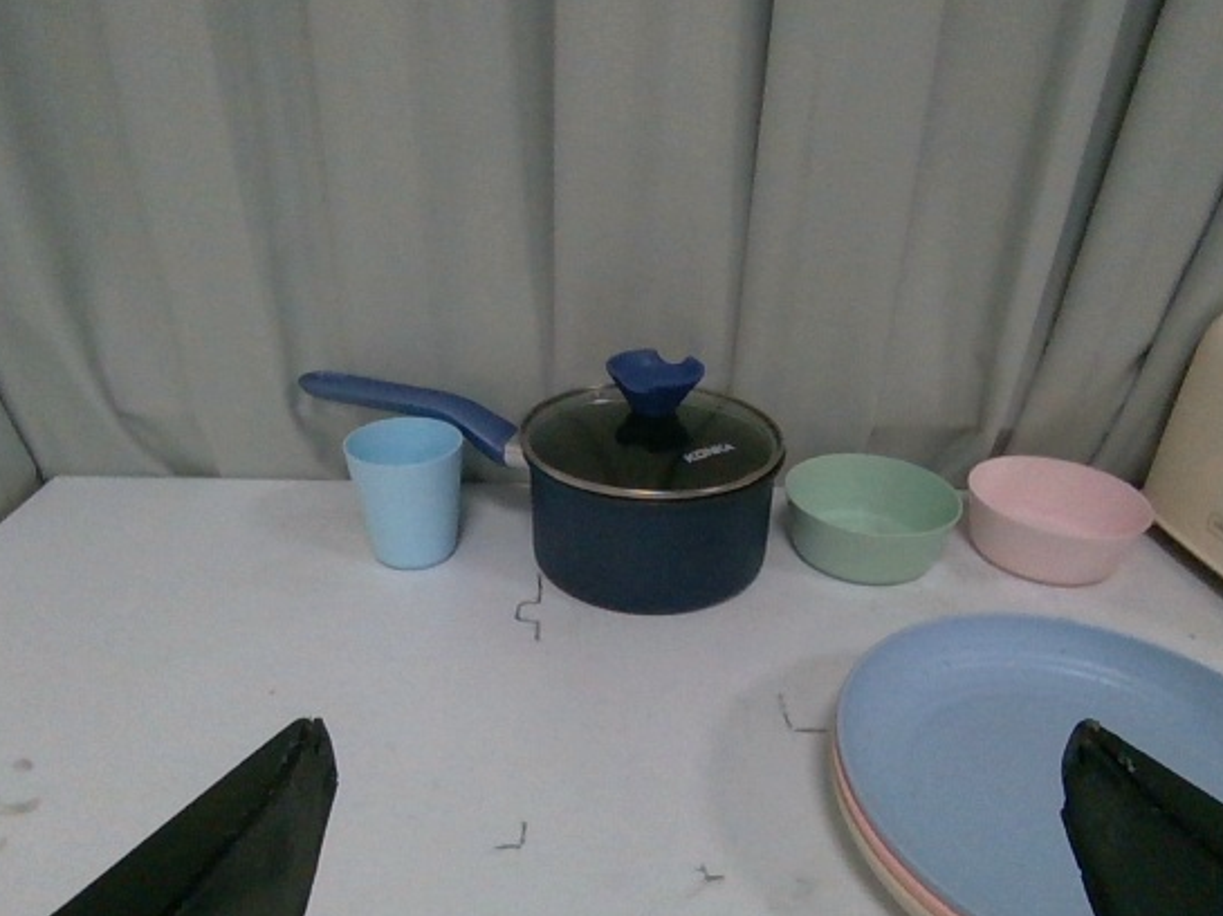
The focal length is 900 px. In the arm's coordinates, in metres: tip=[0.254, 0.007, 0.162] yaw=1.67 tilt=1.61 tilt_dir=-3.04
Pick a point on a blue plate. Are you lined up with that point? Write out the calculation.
Blue plate: pixel (961, 710)
Going straight down, the gripper lands: below the image
Offset right in the image ~ 0.194 m
Offset up in the image ~ 0.297 m
Image right, in the arm's axes = (cos(yaw), sin(yaw)) = (cos(1.67), sin(1.67)) = (-0.099, 0.995)
Image up, in the arm's axes = (-sin(yaw), cos(yaw)) = (-0.995, -0.099)
Move = offset right * image right + offset up * image up = 0.194 * (-0.099, 0.995) + 0.297 * (-0.995, -0.099) = (-0.315, 0.164) m
Goal = tip + move = (0.254, 0.007) + (-0.315, 0.164) = (-0.061, 0.171) m
Distance to move = sqrt((-0.315)**2 + 0.164**2) = 0.355 m
Lined up (within 0.02 m)? 0.355 >= 0.02, so no
